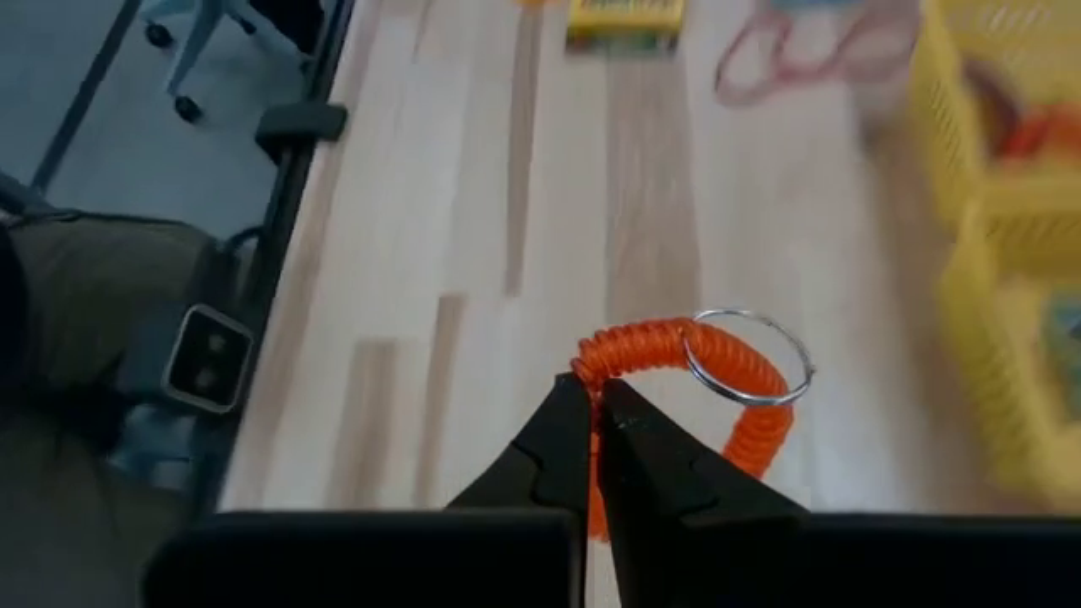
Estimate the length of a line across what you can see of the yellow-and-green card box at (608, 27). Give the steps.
Physical span ≈ 7.1 cm
Opposite edges: (568, 27), (681, 27)
Span in the image = 681 − 568 = 113 px
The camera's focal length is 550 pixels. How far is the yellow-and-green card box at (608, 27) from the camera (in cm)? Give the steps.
Depth = focal length × physical span / span in the image = 550 × 7.1 / 113 = 34.6 cm
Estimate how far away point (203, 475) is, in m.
0.270
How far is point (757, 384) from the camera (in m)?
0.108
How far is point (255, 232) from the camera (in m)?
0.325
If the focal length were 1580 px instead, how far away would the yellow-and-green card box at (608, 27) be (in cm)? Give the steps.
Depth = focal length × physical span / span in the image = 1580 × 7.1 / 113 = 99.3 cm
